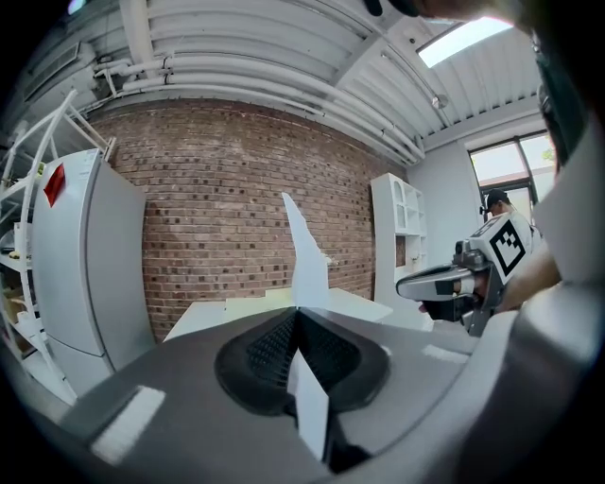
**pixel x=198, y=276 further from lens than pixel x=342, y=233
Return a boolean.**
false

**Which one is closer to the lens, pixel x=295, y=129 or pixel x=186, y=269, in this image?**
pixel x=186, y=269

**What's the as-the-crow-flies distance from pixel x=383, y=192 to pixel x=342, y=233?**
2 feet

**Report the depth value at pixel x=383, y=192.**
5 feet

**Could you work out the distance between pixel x=295, y=129 and pixel x=198, y=276?**
5 feet

**What distance is pixel x=336, y=275 from the camera at?**
4 feet

**Looking at this photo, what's the depth of pixel x=319, y=199?**
4 feet

